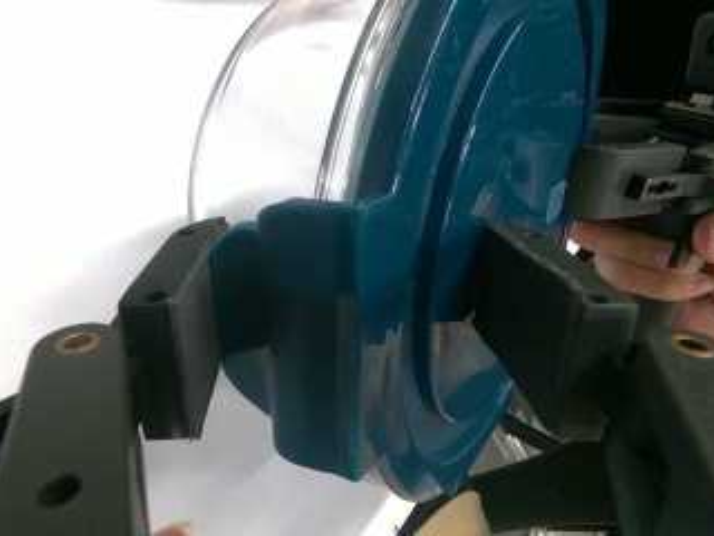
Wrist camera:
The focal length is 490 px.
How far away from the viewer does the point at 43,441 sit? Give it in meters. Its depth is about 0.052 m.
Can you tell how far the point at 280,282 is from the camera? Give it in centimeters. Somewhere near 8.9 cm.
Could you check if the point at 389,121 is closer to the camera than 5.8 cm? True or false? False.
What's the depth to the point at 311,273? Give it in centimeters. Estimated at 8.6 cm.
